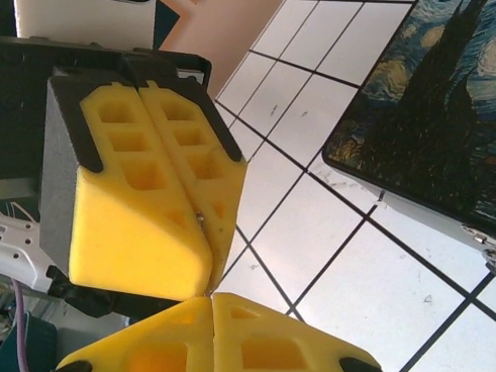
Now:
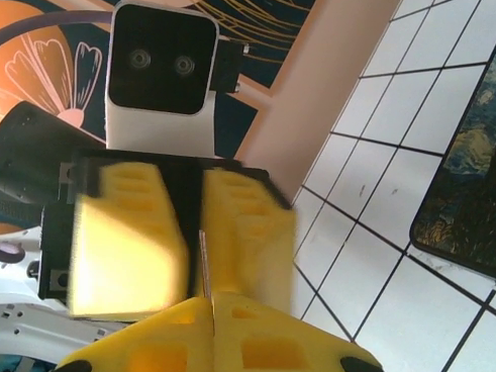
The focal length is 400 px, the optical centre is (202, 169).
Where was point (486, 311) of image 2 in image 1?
[366, 222]
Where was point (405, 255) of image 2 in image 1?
[306, 172]
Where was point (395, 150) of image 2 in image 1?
[310, 75]
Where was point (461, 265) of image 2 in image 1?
[363, 180]
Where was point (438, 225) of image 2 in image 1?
[349, 144]
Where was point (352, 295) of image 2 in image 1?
[252, 205]
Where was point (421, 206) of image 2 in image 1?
[336, 126]
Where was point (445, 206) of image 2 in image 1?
[358, 128]
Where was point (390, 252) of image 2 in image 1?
[292, 169]
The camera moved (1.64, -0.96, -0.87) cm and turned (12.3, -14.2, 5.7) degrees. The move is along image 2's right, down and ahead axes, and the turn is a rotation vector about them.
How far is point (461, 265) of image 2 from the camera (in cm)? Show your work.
In image 1: (363, 180)
Lens distortion: small
Without the rotation = (363, 180) rotated by (-12.3, 14.2, -5.7) degrees = (506, 252)
Disparity in x = 506 - 461 = 45 px
Pixels from centre = 506 - 202 = 304 px
Depth = (focal length * move right - pixels from centre * move ahead) / disparity = (400 * 1.64 - 304 * (-0.87)) / 45 = (656 - (-264.48)) / 45 = 920.48 / 45 = 20.5 cm
